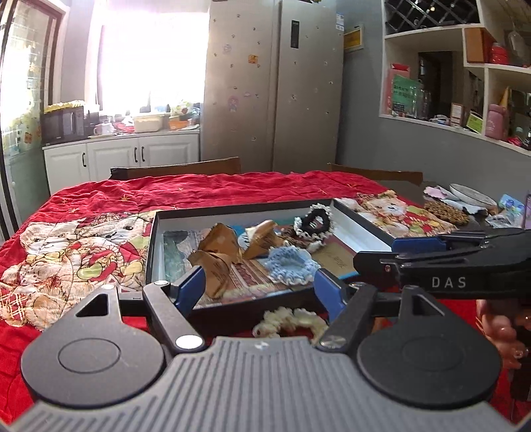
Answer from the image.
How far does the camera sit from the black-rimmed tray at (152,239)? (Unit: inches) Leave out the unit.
11.5
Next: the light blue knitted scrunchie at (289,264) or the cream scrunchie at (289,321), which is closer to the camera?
cream scrunchie
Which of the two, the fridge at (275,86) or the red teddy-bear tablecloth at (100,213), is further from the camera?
fridge
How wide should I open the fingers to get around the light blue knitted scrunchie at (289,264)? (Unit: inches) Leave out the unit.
2.6
